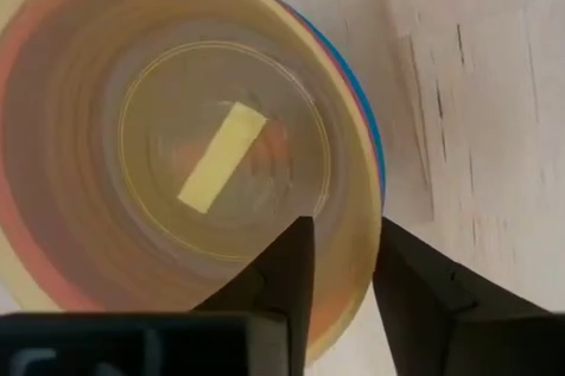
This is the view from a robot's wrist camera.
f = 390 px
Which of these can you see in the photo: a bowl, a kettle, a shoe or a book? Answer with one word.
Bowl
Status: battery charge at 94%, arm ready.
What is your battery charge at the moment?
My battery charge is at 94%.
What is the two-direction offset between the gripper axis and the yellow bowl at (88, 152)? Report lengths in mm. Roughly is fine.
88 mm left, then 13 mm up
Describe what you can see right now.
I'm looking down into a translucent yellowish bowl that seems to be stacked with others, with red and blue rims showing at its edge. A pale yellow rectangular strip shows at the bottom of the bowl. My dark gripper fingers are in the foreground, with one on each side of the bowl's rim.
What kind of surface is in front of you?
It's a light surface that looks like pale wood, with some dark streaks in it.
